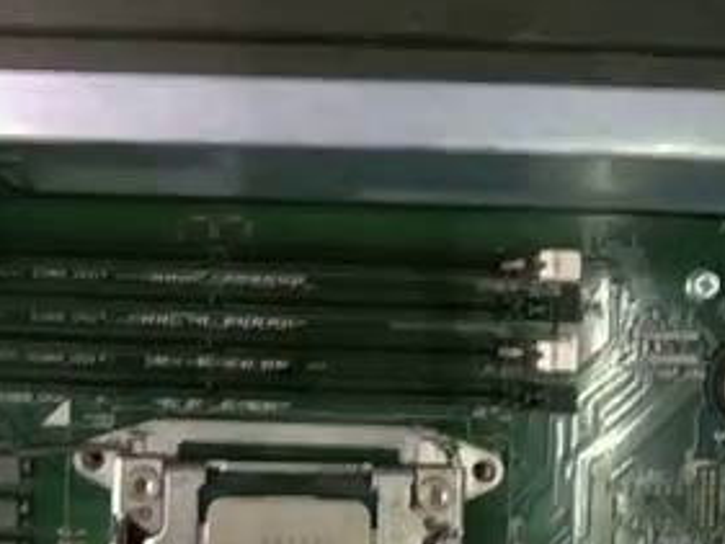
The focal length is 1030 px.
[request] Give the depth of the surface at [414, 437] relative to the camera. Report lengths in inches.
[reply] 9.8 in.
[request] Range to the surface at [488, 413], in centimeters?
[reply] 25.2 cm.
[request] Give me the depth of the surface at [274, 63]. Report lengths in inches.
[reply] 3.9 in.
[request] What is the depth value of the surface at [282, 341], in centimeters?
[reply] 24.5 cm.
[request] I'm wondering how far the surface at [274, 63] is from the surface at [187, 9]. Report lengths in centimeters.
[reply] 1.0 cm.
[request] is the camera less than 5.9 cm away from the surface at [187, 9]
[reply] No.
